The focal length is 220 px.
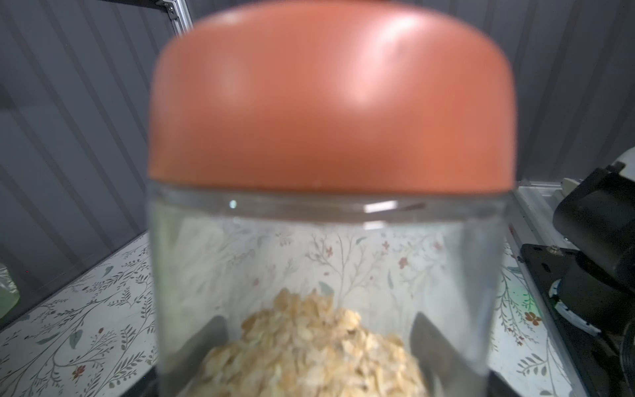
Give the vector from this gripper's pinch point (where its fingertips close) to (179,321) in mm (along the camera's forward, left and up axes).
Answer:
(43, 86, -21)

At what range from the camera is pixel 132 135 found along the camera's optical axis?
0.508 meters

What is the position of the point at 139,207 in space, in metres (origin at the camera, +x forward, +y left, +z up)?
(0.532, 0.427, -0.021)

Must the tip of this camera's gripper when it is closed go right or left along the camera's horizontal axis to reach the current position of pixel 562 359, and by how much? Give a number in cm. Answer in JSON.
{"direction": "right", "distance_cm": 25.0}

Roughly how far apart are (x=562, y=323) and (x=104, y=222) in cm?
76.2

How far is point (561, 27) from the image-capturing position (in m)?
0.375

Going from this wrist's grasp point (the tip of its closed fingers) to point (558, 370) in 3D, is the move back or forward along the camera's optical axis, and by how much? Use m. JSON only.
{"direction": "forward", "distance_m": 0.123}

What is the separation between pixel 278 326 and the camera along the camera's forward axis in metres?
0.069

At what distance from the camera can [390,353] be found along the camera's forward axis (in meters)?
0.068

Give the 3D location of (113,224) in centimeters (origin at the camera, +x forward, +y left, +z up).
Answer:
(48.8, 44.8, -5.5)

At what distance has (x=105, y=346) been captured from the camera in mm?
295

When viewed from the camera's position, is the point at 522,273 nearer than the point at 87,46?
Yes

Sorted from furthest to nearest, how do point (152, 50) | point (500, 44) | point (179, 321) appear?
point (152, 50), point (500, 44), point (179, 321)

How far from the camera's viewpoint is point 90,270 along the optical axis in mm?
438

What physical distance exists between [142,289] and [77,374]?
0.378ft

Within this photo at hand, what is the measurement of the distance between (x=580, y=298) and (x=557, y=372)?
76 millimetres

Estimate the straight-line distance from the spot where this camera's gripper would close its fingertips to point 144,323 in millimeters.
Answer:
350

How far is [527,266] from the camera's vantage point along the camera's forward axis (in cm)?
32.1

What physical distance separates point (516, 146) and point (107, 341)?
30.75 inches

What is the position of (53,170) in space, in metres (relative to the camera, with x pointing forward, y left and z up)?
(0.399, 0.475, 0.046)

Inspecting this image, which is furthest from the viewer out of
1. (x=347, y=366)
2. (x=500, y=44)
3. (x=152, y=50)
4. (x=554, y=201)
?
(x=152, y=50)

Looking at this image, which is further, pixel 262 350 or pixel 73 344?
pixel 73 344

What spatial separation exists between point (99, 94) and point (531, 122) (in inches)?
34.37

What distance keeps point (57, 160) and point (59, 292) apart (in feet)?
0.723

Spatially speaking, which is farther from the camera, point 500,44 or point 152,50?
point 152,50

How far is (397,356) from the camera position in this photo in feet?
0.220

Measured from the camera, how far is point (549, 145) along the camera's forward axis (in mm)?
457
